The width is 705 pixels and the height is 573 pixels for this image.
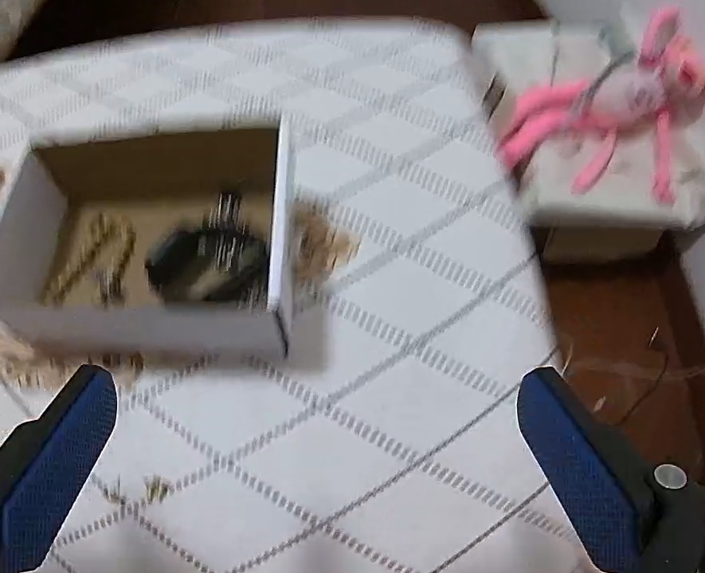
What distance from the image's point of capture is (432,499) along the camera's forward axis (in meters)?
0.25

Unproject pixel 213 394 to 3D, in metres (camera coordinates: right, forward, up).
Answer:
(-0.078, 0.270, -0.063)

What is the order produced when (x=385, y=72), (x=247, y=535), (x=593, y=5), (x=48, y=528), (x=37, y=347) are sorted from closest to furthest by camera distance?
(x=48, y=528) < (x=247, y=535) < (x=37, y=347) < (x=385, y=72) < (x=593, y=5)

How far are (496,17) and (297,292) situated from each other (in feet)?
4.03

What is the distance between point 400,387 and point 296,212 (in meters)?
0.14

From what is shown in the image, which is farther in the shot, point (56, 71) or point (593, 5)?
point (593, 5)

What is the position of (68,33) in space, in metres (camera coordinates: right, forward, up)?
(-0.820, 1.112, 0.717)

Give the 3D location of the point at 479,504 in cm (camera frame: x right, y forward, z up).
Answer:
(7.1, 24.5, -12.1)

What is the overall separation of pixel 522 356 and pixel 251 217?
19.6cm

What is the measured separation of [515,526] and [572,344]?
22.70 inches

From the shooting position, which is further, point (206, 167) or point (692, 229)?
point (692, 229)

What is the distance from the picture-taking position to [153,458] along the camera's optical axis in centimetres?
25.1

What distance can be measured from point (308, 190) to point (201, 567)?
250 millimetres

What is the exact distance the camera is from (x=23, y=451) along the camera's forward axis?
70 millimetres

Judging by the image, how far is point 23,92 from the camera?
0.39 metres

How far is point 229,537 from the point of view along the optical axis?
234 millimetres

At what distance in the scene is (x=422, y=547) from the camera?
9.26 inches

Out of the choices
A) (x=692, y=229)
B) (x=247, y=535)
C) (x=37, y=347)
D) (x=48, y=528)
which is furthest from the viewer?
(x=692, y=229)

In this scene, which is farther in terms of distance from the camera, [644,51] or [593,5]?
[593,5]

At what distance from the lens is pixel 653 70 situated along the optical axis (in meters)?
0.61

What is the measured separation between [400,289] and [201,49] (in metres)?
0.30

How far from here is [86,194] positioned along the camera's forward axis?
312 millimetres

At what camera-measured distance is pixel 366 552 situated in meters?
0.23
